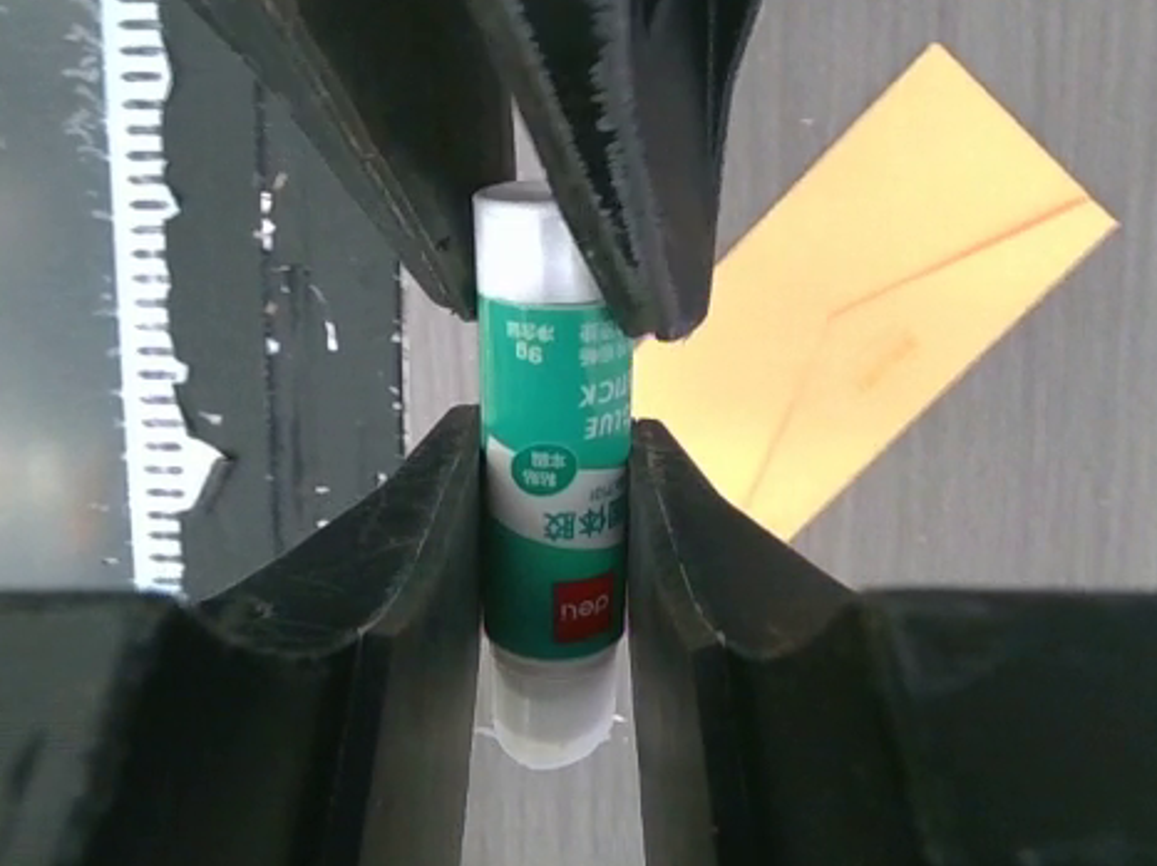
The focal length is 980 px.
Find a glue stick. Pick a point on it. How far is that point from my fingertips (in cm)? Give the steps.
Where the fingertips would meet: at (554, 436), depth: about 14.9 cm
Glue stick: at (554, 356), depth: about 11.5 cm
Forward = object depth - fingertip depth = 11.5 - 14.9 = -3.4 cm
Right of the fingertips: about 0.1 cm
Down from the fingertips: about -1.4 cm
Distance = sqrt(forward^2 + right^2 + down^2) = sqrt((-3.4)^2 + 0.1^2 + (-1.4)^2) = 3.7 cm
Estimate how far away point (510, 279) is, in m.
0.114
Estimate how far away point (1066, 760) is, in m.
0.031
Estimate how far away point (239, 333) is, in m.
0.432
